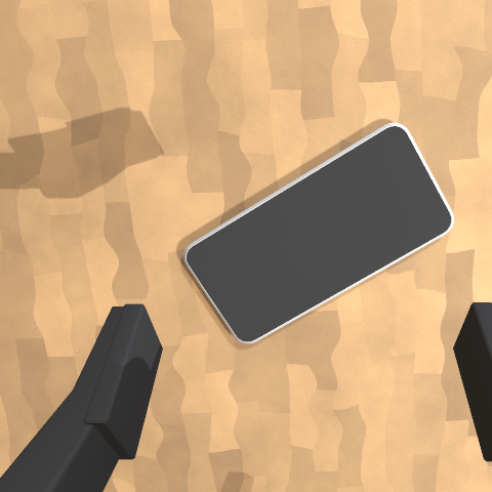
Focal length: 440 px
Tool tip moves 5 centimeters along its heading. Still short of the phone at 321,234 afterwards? yes
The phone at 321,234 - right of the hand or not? yes
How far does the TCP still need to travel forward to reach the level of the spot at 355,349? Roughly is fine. roughly 8 centimeters
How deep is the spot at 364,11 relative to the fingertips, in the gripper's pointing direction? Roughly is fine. roughly 19 centimeters
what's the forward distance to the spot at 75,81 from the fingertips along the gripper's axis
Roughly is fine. roughly 17 centimeters
